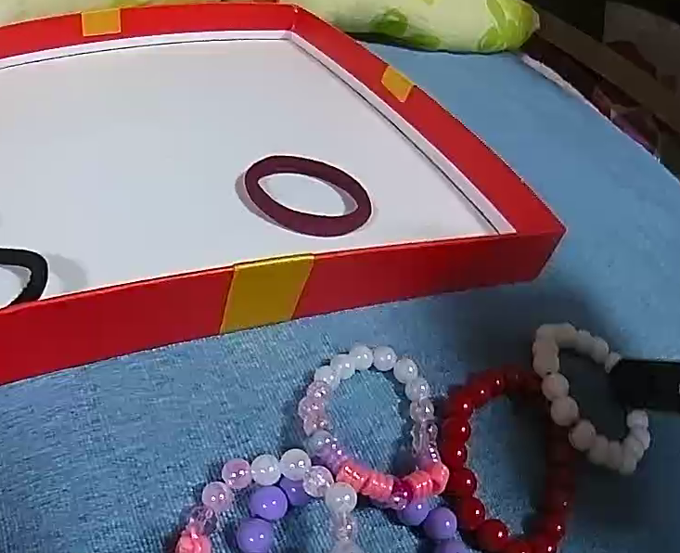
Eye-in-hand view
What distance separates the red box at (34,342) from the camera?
About 0.138 meters
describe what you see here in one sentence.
a shallow red box lid with yellow patches and a white inside holds a couple of dark hair ties, with several colorful beaded bracelets lying next to it on a blue cloth.
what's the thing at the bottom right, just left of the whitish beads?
it's a bracelet made of shiny red beads.
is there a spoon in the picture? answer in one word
no
